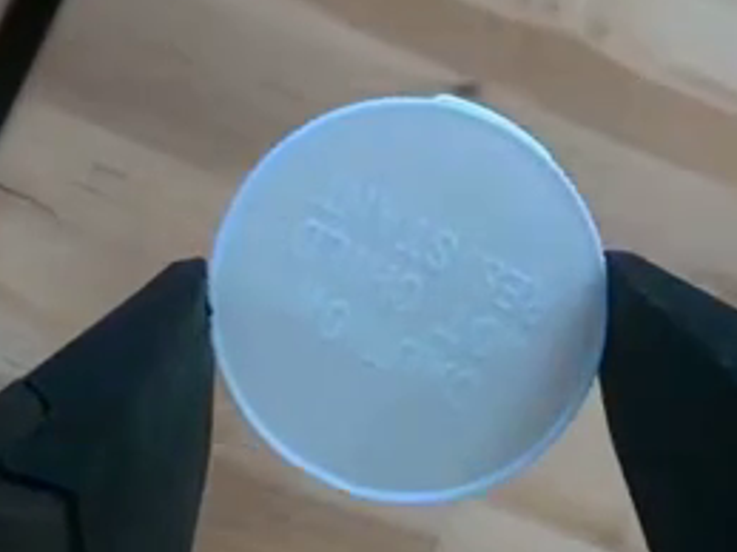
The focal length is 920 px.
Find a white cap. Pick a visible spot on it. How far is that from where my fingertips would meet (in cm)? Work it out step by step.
Where the fingertips would meet: pixel (410, 298), depth ~ 10.9 cm
White cap: pixel (408, 274), depth ~ 9.9 cm
Forward = object depth - fingertip depth = 9.9 - 10.9 = -1.0 cm
Right of the fingertips ~ -0.1 cm
Down from the fingertips ~ -0.4 cm
Straight-line distance = sqrt(forward**2 + right**2 + down**2) = sqrt((-1.0)**2 + (-0.1)**2 + (-0.4)**2) = 1.1 cm
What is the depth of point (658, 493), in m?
0.09
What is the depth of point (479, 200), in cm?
9.9
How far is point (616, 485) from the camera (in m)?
0.21
